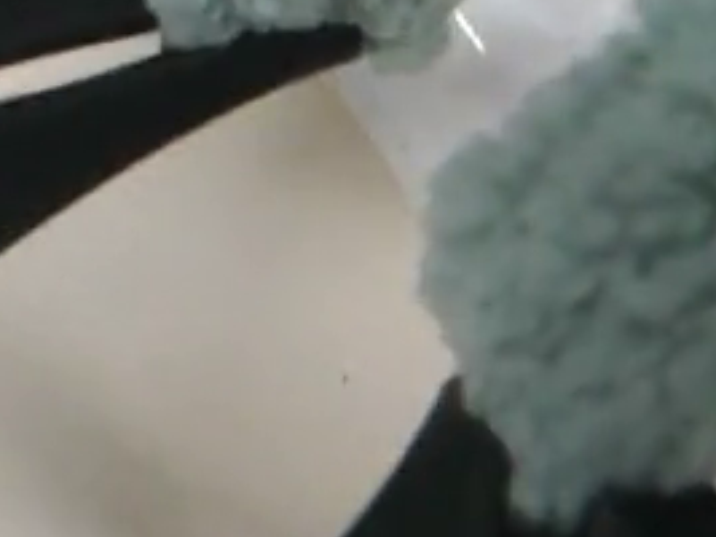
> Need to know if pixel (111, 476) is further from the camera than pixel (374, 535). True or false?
true
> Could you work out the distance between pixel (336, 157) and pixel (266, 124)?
0.015m
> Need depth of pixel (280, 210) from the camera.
0.234m
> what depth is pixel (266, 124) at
0.235m
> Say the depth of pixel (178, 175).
0.243m
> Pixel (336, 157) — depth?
0.229m
